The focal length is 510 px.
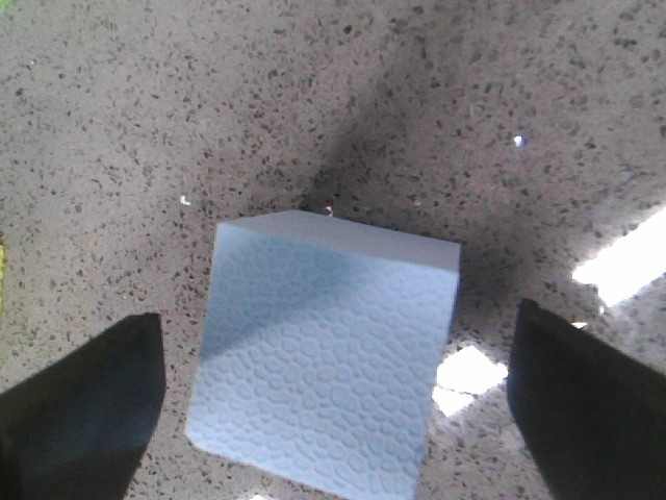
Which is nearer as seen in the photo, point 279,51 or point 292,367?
point 292,367

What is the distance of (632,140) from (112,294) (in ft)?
0.637

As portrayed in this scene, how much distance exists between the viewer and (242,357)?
4.99 inches

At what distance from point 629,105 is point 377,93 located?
7.8 centimetres

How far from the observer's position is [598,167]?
0.524 feet

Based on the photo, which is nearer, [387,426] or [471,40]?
[387,426]

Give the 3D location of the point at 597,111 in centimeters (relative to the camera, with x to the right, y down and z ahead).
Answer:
(8.2, -3.5, 15.9)

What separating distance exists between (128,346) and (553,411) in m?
0.075

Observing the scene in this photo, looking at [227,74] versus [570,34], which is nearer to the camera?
[570,34]

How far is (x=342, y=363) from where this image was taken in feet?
0.395

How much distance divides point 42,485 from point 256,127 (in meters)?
0.140

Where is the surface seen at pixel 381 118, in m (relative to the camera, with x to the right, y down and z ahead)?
(0.016, -0.037, 0.176)

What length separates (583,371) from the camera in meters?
0.081

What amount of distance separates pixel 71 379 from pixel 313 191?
0.118m

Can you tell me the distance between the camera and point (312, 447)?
0.405 ft

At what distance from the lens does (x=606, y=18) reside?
0.157 meters

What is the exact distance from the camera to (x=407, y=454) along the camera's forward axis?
0.386 feet

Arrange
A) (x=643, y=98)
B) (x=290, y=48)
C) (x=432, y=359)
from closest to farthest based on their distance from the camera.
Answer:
(x=432, y=359) < (x=643, y=98) < (x=290, y=48)

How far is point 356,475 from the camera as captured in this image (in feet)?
0.397

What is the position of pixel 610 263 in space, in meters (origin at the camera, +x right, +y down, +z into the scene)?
(0.086, 0.011, 0.160)

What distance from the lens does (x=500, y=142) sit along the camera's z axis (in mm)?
167

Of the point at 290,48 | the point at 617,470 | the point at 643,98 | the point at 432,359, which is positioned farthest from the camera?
the point at 290,48
